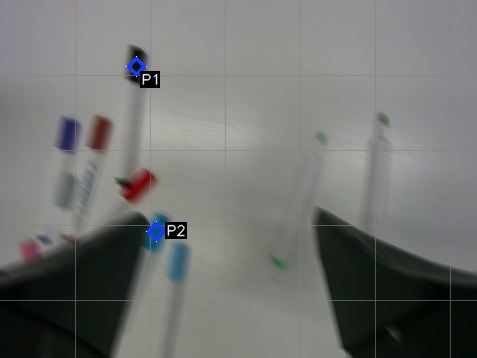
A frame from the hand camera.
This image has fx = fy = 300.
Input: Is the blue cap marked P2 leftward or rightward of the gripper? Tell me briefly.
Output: From what I can see, left.
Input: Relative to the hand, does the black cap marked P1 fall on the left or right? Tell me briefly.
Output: Left, judging by the image.
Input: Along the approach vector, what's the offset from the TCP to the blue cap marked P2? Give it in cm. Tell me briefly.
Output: Approx. 5cm.
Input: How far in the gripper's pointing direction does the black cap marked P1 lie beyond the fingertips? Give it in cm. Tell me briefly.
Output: Close to 16cm.
